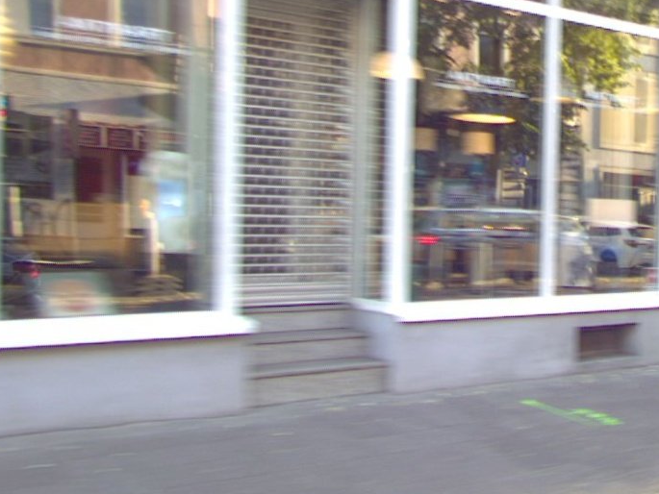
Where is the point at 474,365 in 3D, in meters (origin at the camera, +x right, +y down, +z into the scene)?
(1.05, 0.83, 6.90)

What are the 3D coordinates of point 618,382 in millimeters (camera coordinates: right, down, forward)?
(2151, 997, 6951)

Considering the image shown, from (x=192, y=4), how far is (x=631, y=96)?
3697 millimetres

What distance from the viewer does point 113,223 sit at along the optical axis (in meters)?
7.28

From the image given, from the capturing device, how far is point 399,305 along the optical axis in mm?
6822

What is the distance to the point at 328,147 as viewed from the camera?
7.95 meters

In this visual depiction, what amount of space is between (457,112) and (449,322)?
2159 mm

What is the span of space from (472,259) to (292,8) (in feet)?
11.5

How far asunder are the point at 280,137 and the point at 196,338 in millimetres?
1655

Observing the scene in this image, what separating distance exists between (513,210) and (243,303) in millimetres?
2439

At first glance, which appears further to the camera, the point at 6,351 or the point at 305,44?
the point at 305,44

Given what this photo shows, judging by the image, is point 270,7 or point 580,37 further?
point 580,37

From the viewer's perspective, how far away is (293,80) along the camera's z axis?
6.92m

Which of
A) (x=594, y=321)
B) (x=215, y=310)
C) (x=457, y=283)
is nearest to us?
(x=215, y=310)

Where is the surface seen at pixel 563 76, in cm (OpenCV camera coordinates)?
(208, -148, 835)

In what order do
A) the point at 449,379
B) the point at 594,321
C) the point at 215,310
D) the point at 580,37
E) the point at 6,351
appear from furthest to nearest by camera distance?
the point at 580,37 → the point at 594,321 → the point at 449,379 → the point at 215,310 → the point at 6,351

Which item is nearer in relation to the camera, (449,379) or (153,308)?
(153,308)

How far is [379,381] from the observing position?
263 inches

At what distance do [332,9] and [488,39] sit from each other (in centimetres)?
473

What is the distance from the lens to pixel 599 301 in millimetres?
7443

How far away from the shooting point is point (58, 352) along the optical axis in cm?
566

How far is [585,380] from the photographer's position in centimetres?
701

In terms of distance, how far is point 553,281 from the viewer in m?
7.38
